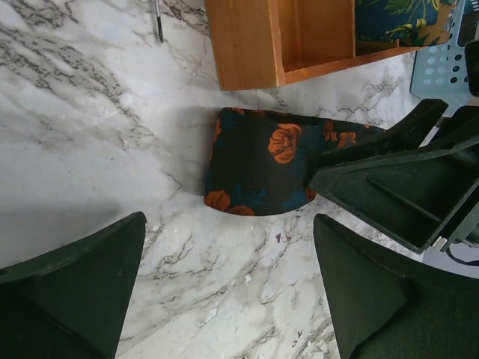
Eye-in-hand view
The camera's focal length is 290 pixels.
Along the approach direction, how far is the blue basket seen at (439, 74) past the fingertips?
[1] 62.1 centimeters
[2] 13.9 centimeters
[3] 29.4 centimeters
3
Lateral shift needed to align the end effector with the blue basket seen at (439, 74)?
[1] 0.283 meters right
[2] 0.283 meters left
1
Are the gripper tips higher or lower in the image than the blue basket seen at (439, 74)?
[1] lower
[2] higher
1
